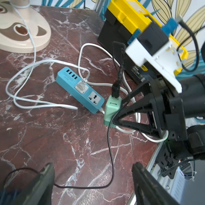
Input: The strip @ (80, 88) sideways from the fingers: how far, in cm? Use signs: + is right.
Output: -3.6
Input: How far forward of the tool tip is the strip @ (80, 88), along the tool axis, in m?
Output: 0.255
